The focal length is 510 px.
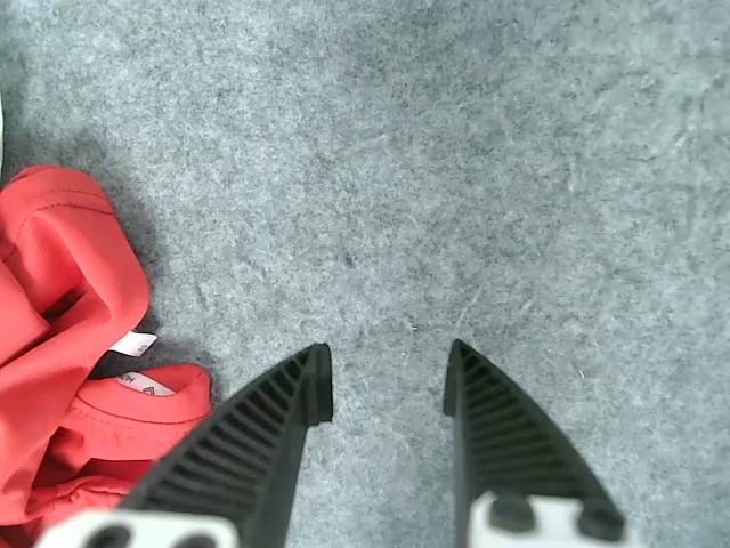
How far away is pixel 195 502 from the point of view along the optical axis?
81mm

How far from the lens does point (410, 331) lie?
24.2 cm

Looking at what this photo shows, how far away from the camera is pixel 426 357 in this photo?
0.24m

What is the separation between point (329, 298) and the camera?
0.786 ft

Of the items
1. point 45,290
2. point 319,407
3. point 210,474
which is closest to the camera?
point 210,474

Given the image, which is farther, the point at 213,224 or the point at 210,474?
the point at 213,224

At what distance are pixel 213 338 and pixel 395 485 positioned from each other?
11.5 centimetres

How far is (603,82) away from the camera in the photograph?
0.22 meters

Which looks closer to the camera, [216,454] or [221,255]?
[216,454]

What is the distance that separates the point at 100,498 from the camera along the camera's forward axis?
235 millimetres

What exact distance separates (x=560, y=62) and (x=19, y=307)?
23.8 cm

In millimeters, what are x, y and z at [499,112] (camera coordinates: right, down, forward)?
(59, -70, 223)

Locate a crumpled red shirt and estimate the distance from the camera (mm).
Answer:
[57, 378], 212 mm

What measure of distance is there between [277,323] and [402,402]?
0.07m

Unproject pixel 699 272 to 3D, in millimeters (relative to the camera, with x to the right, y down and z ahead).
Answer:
(154, -1, 235)

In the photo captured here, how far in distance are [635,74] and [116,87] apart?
223 millimetres

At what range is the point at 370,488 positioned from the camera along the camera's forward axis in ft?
0.84

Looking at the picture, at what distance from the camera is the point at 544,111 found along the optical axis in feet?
0.73
